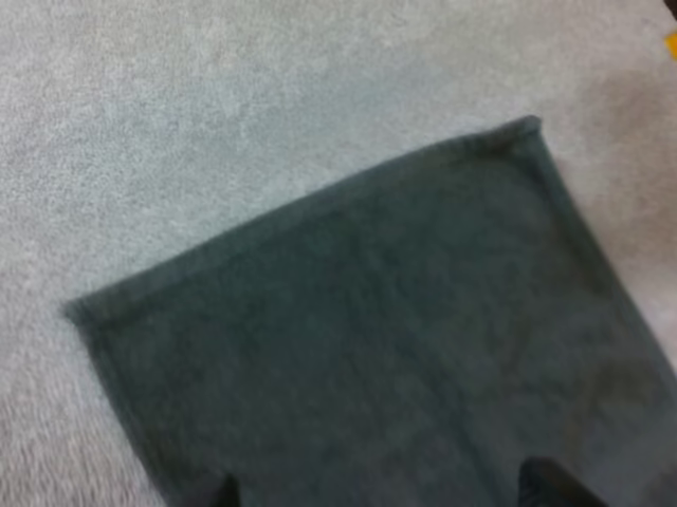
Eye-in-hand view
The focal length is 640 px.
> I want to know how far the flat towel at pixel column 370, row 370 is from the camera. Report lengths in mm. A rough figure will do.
362
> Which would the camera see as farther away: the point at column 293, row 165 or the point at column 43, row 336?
point at column 293, row 165
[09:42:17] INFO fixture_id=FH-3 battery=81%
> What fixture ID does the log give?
The log gives the fixture ID as FH-3.
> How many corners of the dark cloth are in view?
Two corners
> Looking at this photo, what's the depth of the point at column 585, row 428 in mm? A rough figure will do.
396
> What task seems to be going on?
The gripper seems to be handling or folding a dark cloth laid on a pale surface.
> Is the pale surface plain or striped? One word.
Plain
